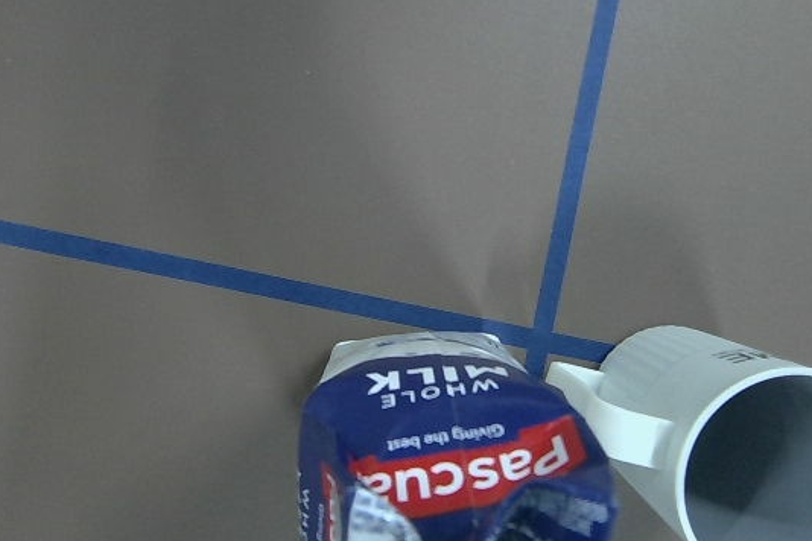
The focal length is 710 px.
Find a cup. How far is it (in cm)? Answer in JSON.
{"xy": [758, 452], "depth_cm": 30.7}
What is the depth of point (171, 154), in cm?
31.1
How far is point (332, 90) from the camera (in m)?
0.318
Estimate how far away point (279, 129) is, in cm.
31.6
